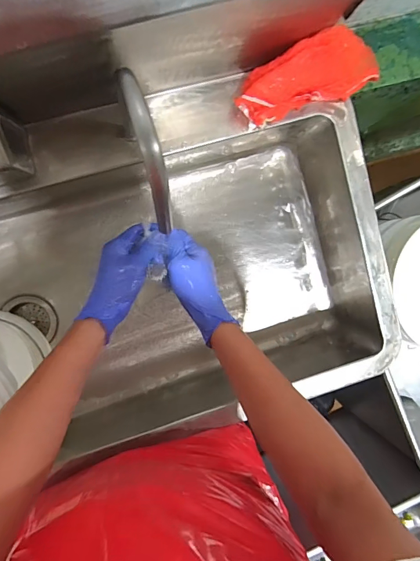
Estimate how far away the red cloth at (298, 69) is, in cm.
54.6
